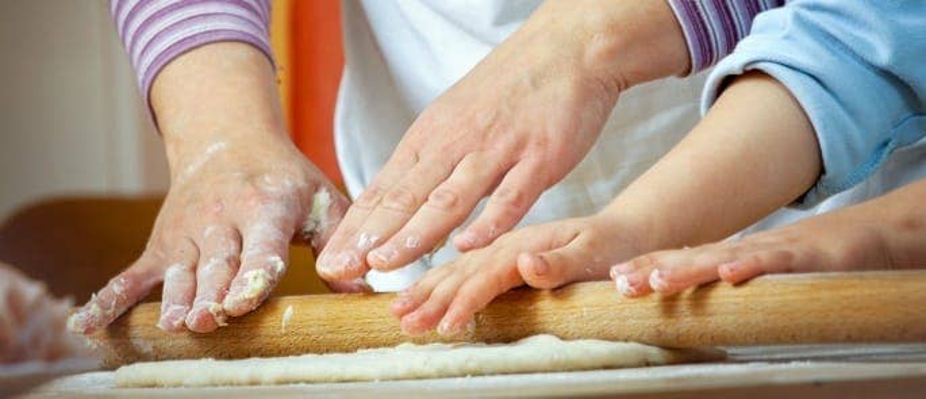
**Check the length of the flattened dough at (404, 364). In cm, please.**
My estimate is 32.0 cm.

